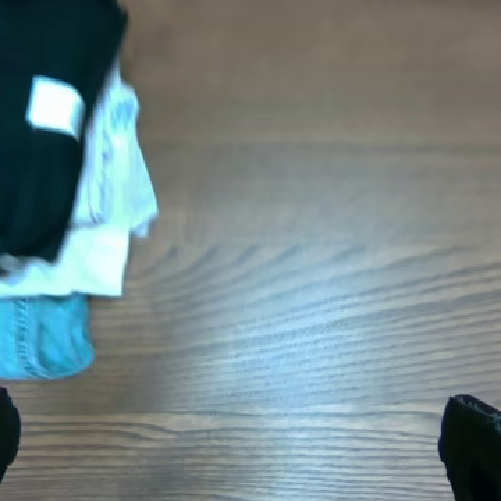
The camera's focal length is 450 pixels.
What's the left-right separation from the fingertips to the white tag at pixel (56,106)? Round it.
Left by 4 in.

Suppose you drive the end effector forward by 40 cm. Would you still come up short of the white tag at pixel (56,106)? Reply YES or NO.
NO.

